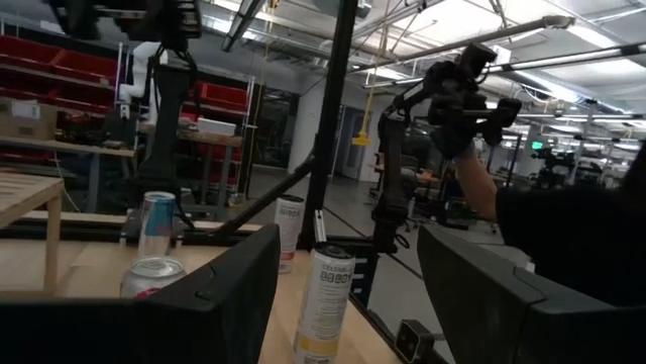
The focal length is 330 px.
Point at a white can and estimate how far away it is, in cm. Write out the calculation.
Pixel: (290, 203)
Edges: (281, 272), (291, 196)
Span in the image = sqrt((291 - 281)^2 + (272 - 196)^2) = 77 px
Physical span: about 16.0 cm
Depth = focal length * physical span / span in the image = 330 * 16.0 / 77 = 68.6 cm
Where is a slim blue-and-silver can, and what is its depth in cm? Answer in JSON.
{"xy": [157, 206], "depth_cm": 58.5}
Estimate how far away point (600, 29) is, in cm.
315.5
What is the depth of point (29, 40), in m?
3.415
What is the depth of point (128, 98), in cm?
251.5
